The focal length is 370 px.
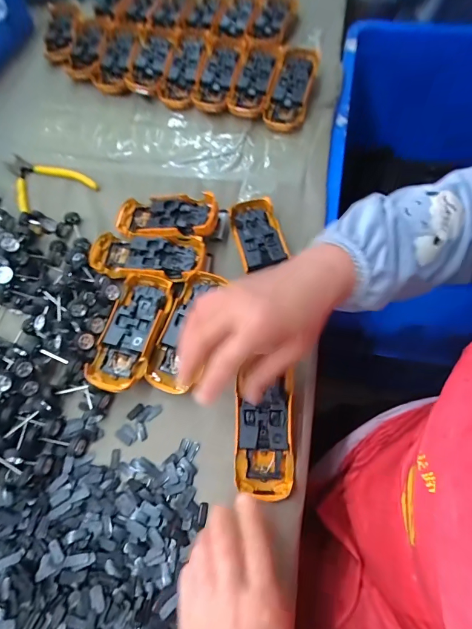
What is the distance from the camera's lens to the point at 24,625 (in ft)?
1.011

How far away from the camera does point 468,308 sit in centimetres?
55.1

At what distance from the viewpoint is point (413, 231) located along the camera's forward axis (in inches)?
12.68

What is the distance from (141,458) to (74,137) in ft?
1.498

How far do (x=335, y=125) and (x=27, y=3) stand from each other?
1.898ft

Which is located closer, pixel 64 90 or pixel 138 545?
pixel 138 545

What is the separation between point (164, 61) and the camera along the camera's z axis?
56.1 cm

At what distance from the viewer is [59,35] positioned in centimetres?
61.1

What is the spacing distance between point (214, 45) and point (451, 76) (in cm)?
52.4

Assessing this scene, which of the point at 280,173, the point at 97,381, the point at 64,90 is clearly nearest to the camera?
the point at 97,381

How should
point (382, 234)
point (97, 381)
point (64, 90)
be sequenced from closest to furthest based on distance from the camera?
point (382, 234)
point (97, 381)
point (64, 90)

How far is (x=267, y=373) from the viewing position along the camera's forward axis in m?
0.287

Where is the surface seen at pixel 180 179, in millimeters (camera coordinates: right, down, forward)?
(-77, -186, 515)

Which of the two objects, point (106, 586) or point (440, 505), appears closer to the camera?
point (440, 505)

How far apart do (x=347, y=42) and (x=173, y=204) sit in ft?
1.373

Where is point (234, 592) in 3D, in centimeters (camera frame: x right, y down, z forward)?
(-0.1, 18.3, 24.5)

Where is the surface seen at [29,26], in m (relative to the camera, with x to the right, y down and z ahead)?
(-0.368, -0.514, 0.666)

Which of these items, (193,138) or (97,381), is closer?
(97,381)

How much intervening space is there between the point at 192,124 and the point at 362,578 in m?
0.641

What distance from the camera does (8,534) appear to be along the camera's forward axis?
0.333 m

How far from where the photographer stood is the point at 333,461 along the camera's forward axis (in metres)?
0.512

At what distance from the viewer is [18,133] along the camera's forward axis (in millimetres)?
545

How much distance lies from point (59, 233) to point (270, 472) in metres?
0.375
